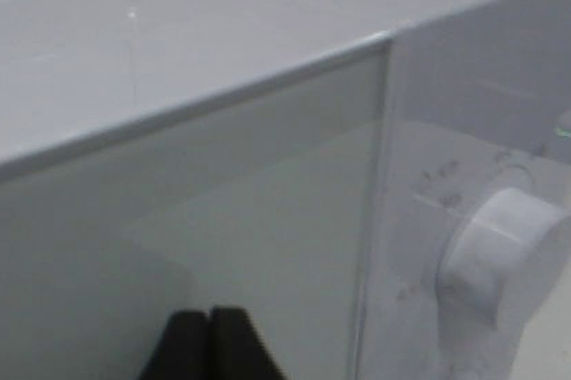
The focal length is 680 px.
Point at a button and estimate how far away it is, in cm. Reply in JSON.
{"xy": [503, 262], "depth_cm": 15.0}
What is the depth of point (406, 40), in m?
0.13
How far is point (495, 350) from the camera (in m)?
0.21
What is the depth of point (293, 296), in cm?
14.0
